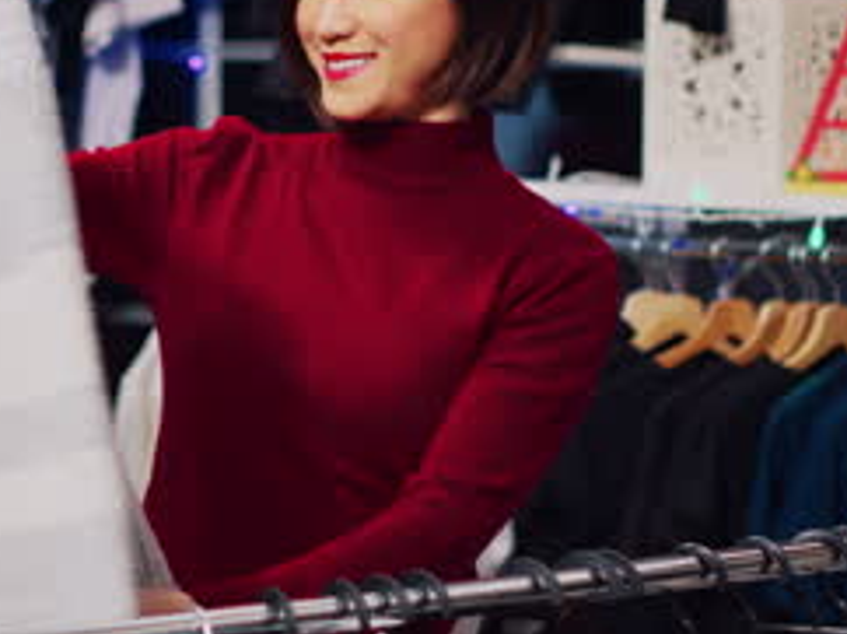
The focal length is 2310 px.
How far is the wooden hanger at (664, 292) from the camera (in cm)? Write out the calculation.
Edges: (662, 244), (661, 350)
Actual size ≈ 15.6 cm
Size in the image = √((662 - 661)² + (350 - 244)²) = 106 px
Depth = focal length × actual size / size in the image = 2310 × 15.6 / 106 = 340.0 cm
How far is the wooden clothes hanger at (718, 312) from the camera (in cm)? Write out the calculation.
Edges: (719, 243), (662, 365)
Actual size ≈ 19.5 cm
Size in the image = √((719 - 662)² + (365 - 243)²) = 135 px
Depth = focal length × actual size / size in the image = 2310 × 19.5 / 135 = 333.7 cm
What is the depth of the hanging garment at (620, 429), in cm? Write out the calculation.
Edges: (628, 327), (514, 554)
Actual size ≈ 35.4 cm
Size in the image = √((628 - 514)² + (554 - 327)²) = 254 px
Depth = focal length × actual size / size in the image = 2310 × 35.4 / 254 = 321.9 cm
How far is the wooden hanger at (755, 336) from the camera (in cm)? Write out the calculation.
Edges: (781, 300), (740, 364)
Actual size ≈ 10.8 cm
Size in the image = √((781 - 740)² + (364 - 300)²) = 76 px
Depth = focal length × actual size / size in the image = 2310 × 10.8 / 76 = 328.3 cm
